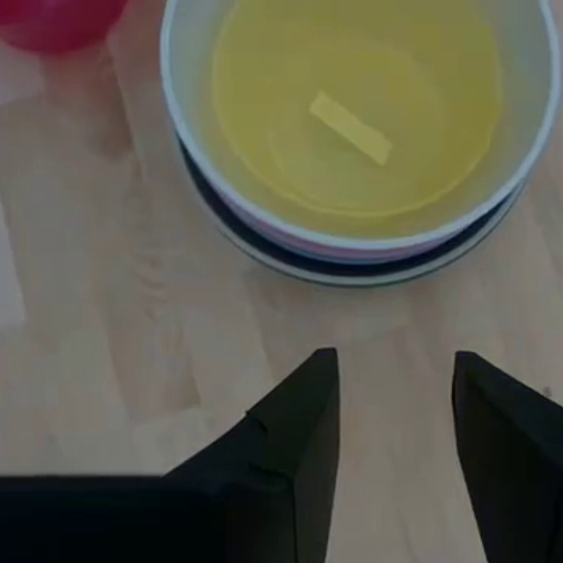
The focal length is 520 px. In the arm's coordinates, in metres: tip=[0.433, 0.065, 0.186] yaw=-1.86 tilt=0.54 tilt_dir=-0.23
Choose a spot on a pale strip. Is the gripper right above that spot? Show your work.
Pale strip: at (352, 127)
Going straight down, the gripper lands at: (370, 379)
Error right in the image ≈ -0.009 m
Error up in the image ≈ 0.119 m
Image right, in the arm's axes = (cos(yaw), sin(yaw)) = (cos(-1.86), sin(-1.86)) = (-0.285, -0.958)
Image up, in the arm's axes = (-sin(yaw), cos(yaw)) = (0.958, -0.285)
Move = error right × image right + error up × image up = -0.009 × (-0.285, -0.958) + 0.119 × (0.958, -0.285) = (0.117, -0.025) m
New position = tip + move = (0.433, 0.065) + (0.117, -0.025) = (0.550, 0.040) m
Distance to move = √(0.117² + (-0.025)²) = 0.120 m
Lined up (within 0.02 m)? 0.120 ≥ 0.02, so no
